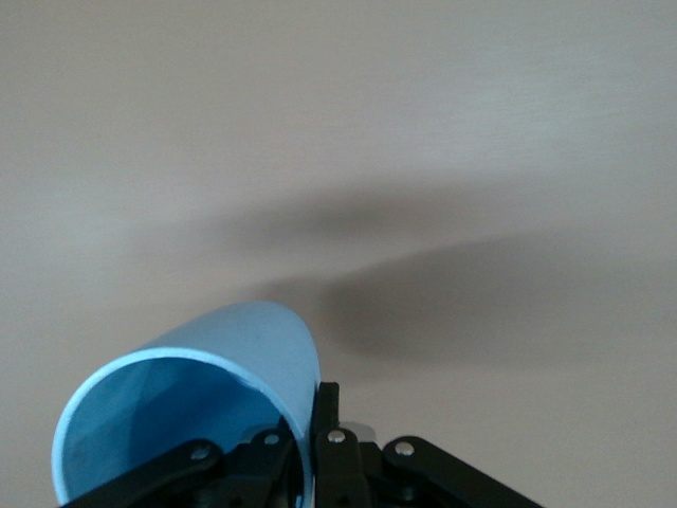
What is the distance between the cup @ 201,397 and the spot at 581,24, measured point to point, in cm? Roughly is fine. roughly 26 centimetres
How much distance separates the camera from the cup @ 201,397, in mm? roughly 200 millimetres
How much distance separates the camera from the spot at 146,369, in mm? roughly 165 millimetres
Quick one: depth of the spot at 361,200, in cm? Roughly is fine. roughly 23 centimetres
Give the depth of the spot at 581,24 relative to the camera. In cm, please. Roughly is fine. roughly 19 centimetres
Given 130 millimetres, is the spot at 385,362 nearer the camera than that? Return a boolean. false
